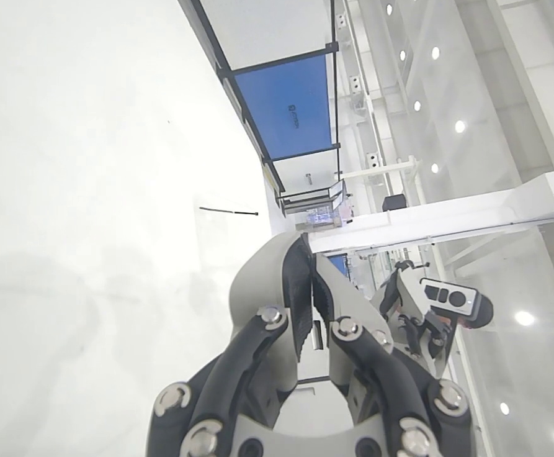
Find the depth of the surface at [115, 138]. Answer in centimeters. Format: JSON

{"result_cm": 22.1}

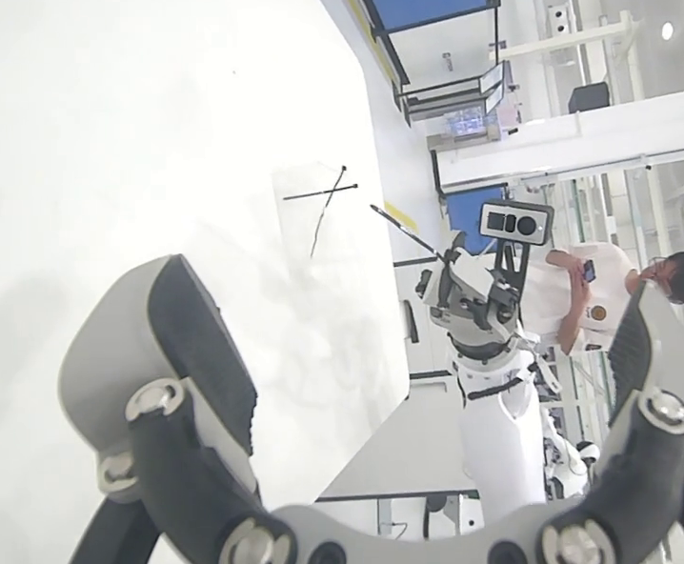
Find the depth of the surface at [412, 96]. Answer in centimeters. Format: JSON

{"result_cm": 332.4}

